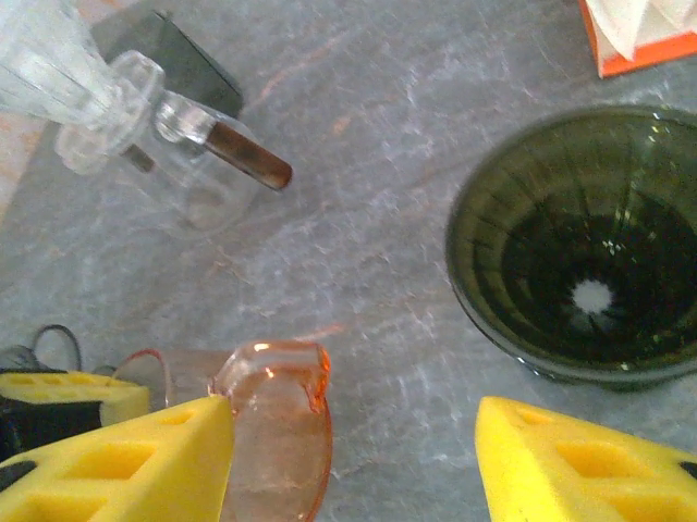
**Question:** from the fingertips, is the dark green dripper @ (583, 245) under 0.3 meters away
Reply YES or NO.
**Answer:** YES

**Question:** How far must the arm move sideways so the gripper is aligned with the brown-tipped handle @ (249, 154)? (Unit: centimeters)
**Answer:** Left by 7 centimeters

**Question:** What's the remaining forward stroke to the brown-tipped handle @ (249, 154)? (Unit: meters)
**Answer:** About 0.22 meters

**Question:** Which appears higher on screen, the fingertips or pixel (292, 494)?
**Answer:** The fingertips

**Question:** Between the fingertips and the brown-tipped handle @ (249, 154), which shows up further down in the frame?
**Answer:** The fingertips

